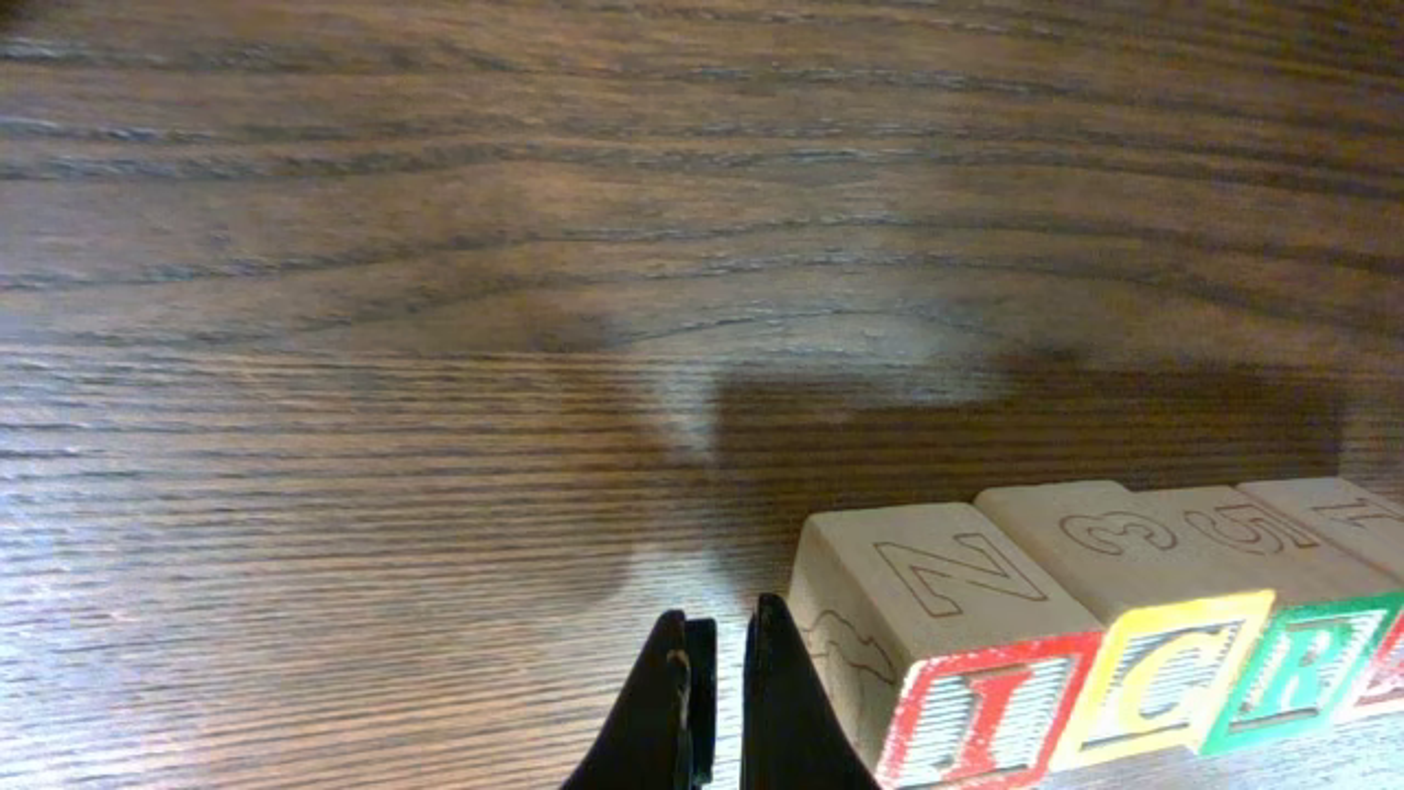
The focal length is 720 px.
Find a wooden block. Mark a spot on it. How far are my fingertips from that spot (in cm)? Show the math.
Where the fingertips would meet: pixel (695, 648), depth ≈ 9.5 cm
Wooden block: pixel (1339, 600), depth ≈ 10.4 cm
Forward = object depth - fingertip depth = 10.4 - 9.5 = 0.9 cm
Right of the fingertips ≈ 9.5 cm
Down from the fingertips ≈ -0.4 cm
Distance = √(forward² + right² + down²) = √(0.9² + 9.5² + (-0.4)²) = 9.6 cm
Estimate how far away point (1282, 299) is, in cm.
11.9
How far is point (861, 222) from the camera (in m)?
0.091
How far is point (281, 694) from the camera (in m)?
0.095
